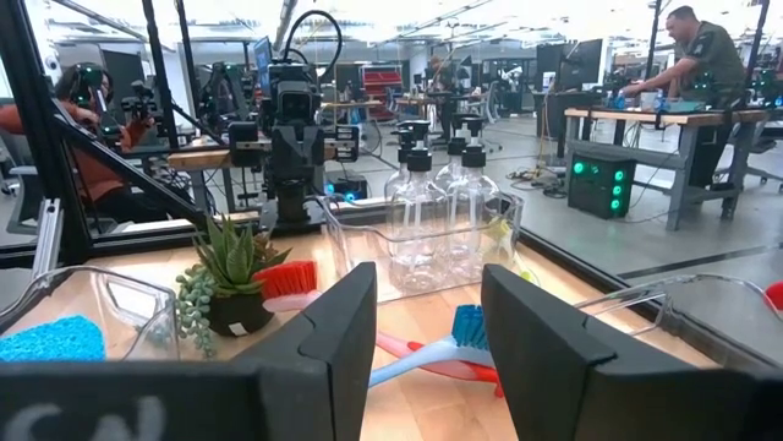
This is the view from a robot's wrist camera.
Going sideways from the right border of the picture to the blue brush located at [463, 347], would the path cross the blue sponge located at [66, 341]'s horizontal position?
no

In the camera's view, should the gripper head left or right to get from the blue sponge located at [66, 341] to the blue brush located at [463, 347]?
right

